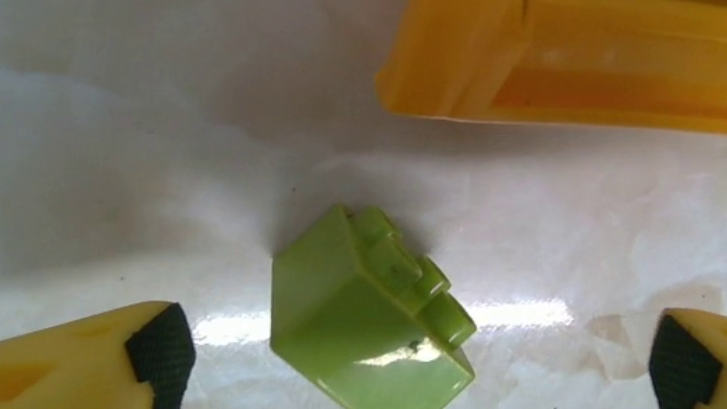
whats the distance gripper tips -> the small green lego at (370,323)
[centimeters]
1.1 cm
